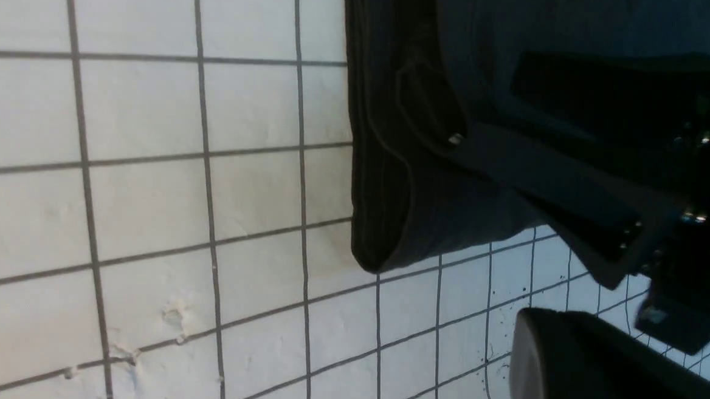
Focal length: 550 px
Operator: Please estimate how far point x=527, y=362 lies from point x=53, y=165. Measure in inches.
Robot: 6.8 in
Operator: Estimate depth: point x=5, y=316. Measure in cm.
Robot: 19.3 cm
